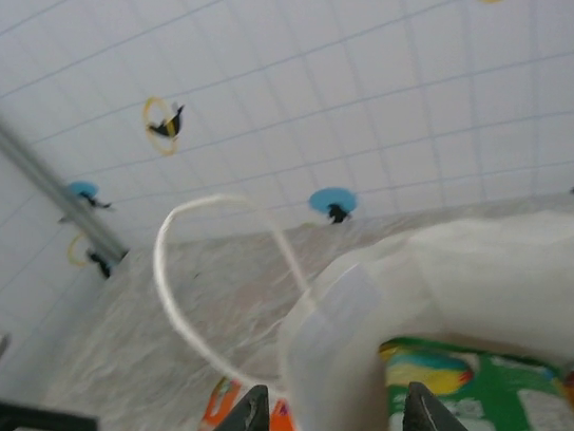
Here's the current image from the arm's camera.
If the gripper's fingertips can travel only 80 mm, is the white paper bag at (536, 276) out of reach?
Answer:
Yes
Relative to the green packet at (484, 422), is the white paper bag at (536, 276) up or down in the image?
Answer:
up
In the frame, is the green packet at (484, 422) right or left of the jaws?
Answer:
right
